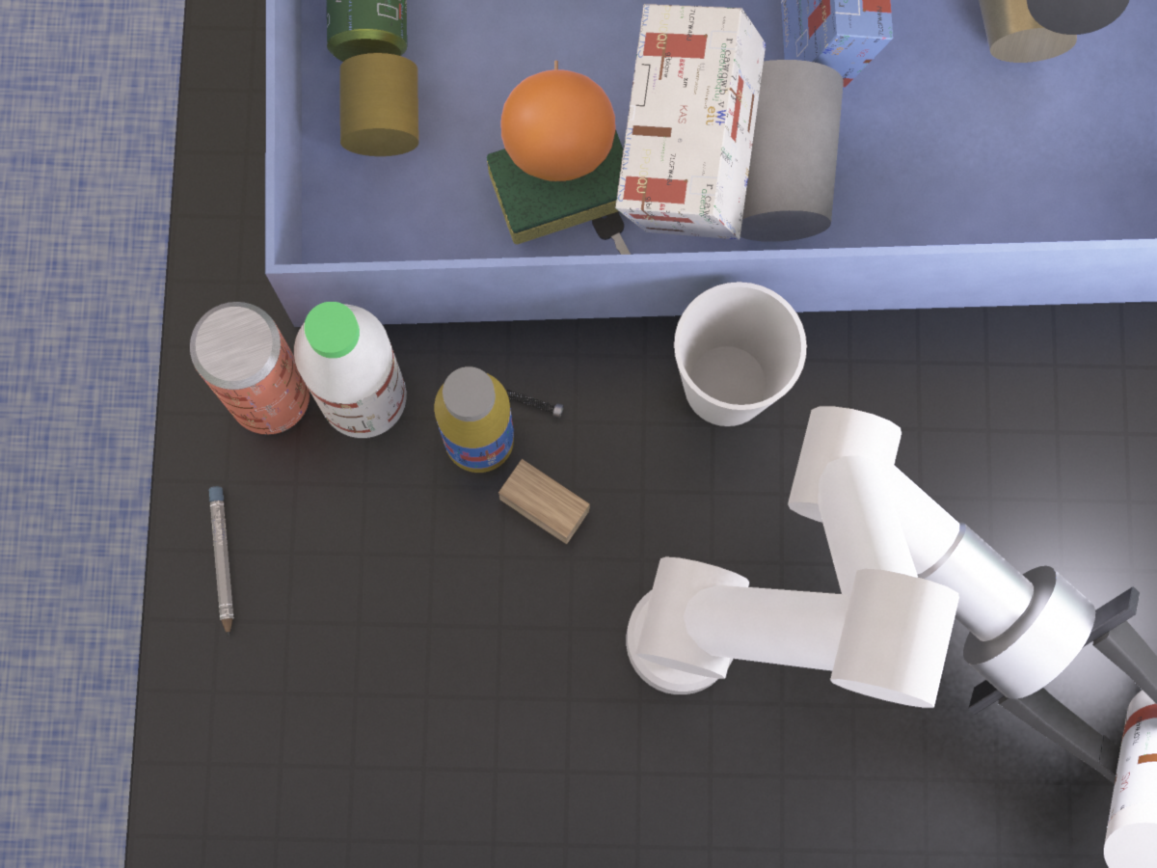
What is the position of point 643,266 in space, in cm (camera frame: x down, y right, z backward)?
(-10.1, 3.9, -112.6)

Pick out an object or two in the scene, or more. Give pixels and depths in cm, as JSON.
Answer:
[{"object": "bottle", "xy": [350, 369], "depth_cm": 108.5}, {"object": "cup", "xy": [738, 351], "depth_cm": 122.7}]

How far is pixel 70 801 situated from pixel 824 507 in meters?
1.224

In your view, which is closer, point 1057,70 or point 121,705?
point 1057,70

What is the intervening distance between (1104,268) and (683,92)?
28.7cm

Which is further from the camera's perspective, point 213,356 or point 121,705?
point 121,705

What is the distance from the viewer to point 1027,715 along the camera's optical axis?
3.588 feet

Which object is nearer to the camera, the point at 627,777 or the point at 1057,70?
the point at 627,777

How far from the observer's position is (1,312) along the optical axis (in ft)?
6.859

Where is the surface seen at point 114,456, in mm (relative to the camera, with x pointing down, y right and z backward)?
(25, -510, -2057)

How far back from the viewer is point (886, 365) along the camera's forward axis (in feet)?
4.033

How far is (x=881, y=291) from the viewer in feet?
3.925

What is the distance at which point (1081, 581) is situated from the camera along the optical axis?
47.25 inches

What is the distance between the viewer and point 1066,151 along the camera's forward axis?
125.8 cm

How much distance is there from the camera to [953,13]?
4.193 feet

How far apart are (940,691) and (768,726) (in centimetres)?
11.1

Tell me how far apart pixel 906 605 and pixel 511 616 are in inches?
13.83

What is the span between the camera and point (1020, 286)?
1196 mm
